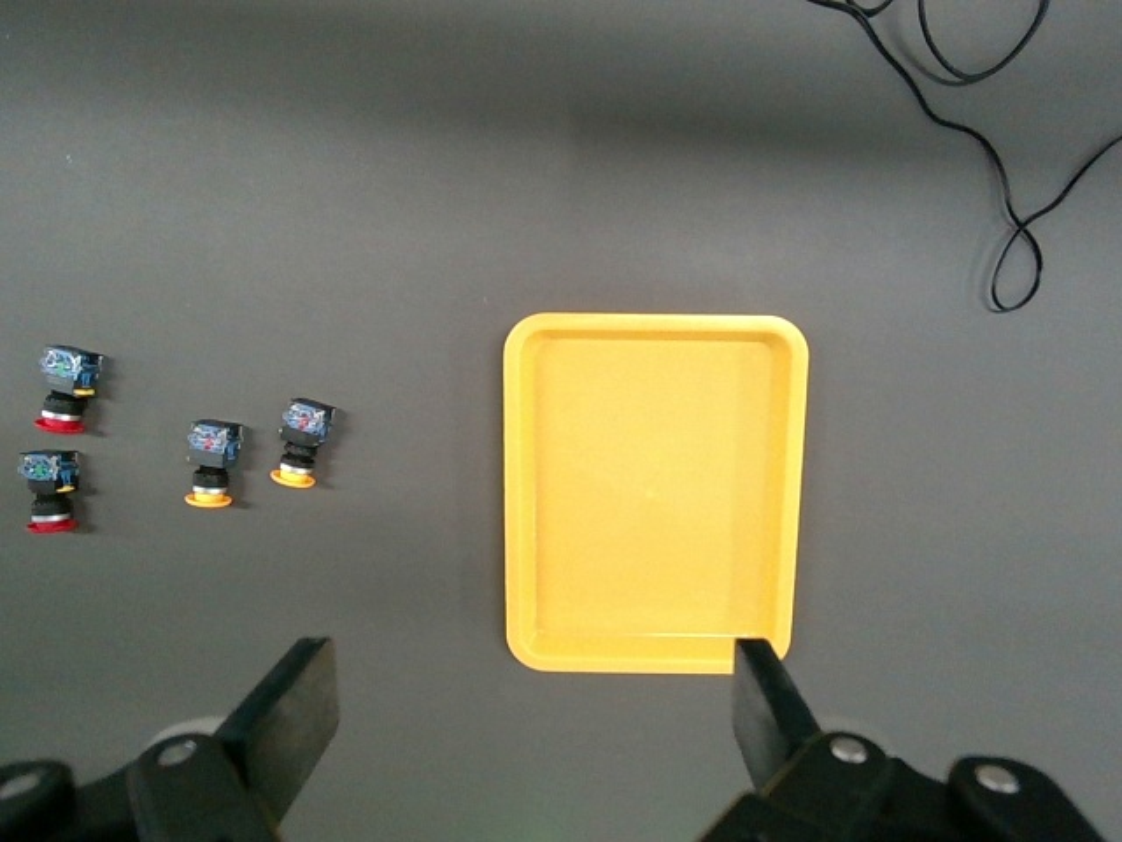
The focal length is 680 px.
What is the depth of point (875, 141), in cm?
58.4
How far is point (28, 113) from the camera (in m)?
0.606
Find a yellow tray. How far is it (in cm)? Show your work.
Position in the image: (653, 430)
Endpoints: (652, 670), (657, 316)
Span in pixels = √((657 - 652)² + (670 - 316)²) = 354 px
Physical span ≈ 33.0 cm
Depth = focal length · physical span / span in pixels = 680 · 33.0 / 354 = 63.4 cm
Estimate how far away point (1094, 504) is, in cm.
62.4
